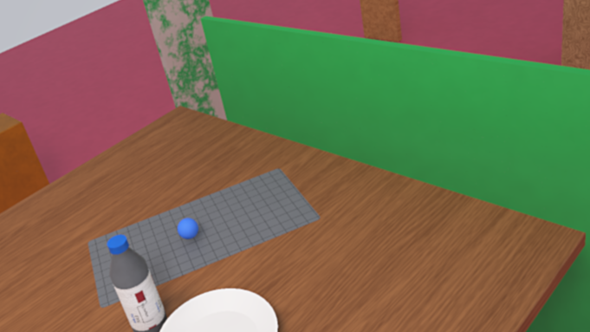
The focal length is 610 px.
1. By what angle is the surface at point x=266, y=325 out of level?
28 degrees
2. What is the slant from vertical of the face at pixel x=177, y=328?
62 degrees
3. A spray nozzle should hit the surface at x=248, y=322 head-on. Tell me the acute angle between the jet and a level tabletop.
89 degrees
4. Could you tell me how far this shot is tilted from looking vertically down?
57 degrees
